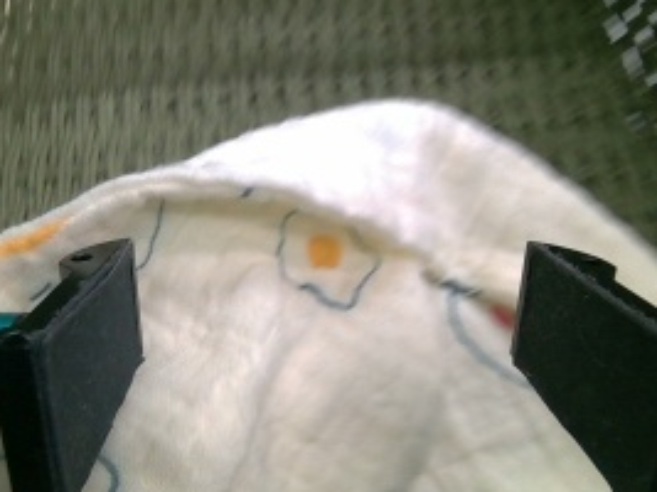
Operator: Is the camera more than 50 cm away from pixel (x=298, y=60)? (yes/no)
Robot: No.
Operator: Which object has the greater depth, pixel (x=84, y=62) or pixel (x=25, y=490)? Use a full sentence.
Robot: Of pixel (x=84, y=62) and pixel (x=25, y=490), the camera is farther from pixel (x=84, y=62).
Operator: depth of pixel (x=82, y=367)
Use a full sentence.
Robot: From the viewpoint of this photo, pixel (x=82, y=367) is 7.3 cm away.
Operator: How far does the camera sit from pixel (x=1, y=62)? Use a full sentence.
Robot: The range from the camera to pixel (x=1, y=62) is 21.6 cm.
Operator: Estimate the real-world distance between pixel (x=478, y=55) and pixel (x=298, y=60). Use a full sentence.
Robot: Pixel (x=298, y=60) lies at a distance from pixel (x=478, y=55) of about 7.8 cm.
Operator: Pixel (x=38, y=340) or pixel (x=478, y=55): which one is farther away from the camera? Use a full sentence.
Robot: Between pixel (x=38, y=340) and pixel (x=478, y=55), the object deeper in the scene is pixel (x=478, y=55).
